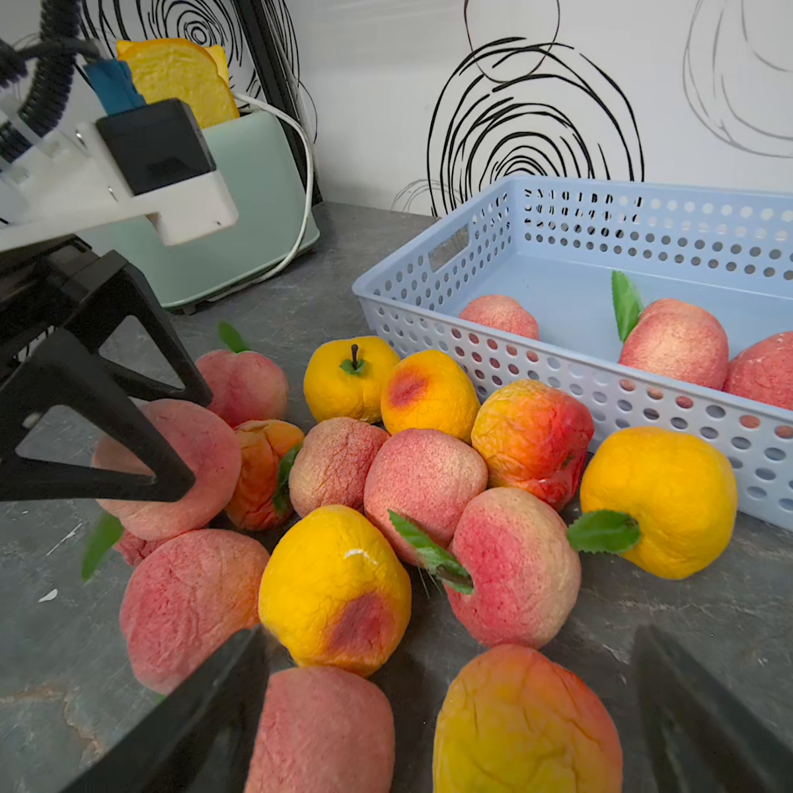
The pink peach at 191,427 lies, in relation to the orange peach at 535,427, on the left side of it in the image.
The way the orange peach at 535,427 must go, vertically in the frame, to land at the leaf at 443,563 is down.
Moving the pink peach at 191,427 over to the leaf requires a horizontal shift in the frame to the right.
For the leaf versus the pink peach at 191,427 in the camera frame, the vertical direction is down.
